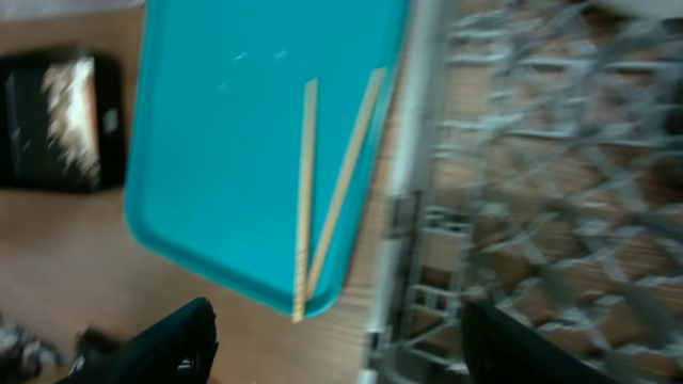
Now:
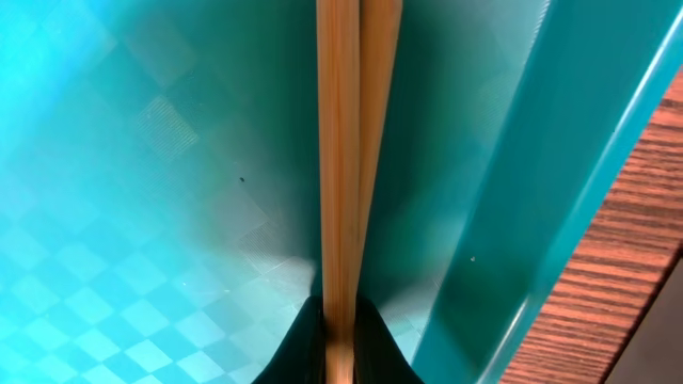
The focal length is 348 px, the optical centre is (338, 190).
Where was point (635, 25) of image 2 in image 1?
[368, 154]
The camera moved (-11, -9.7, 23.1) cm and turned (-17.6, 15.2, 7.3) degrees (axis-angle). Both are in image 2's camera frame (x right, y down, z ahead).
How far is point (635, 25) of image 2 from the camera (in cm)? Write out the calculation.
In image 1: (368, 154)
Lens distortion: small
Corrected for the turn = (368, 154) rotated by (17.6, -15.2, -7.3) degrees = (260, 39)
Shift in x = 260 - 635 = -375 px
Pixels from centre = 260 - 338 = -78 px
Depth = (focal length * move right - pixels from centre * move ahead) / shift = (348 * (-11) - (-78) * 23.1) / (-375) = (-3828 - (-1801.8)) / (-375) = -2026.2 / (-375) = 5.4 cm
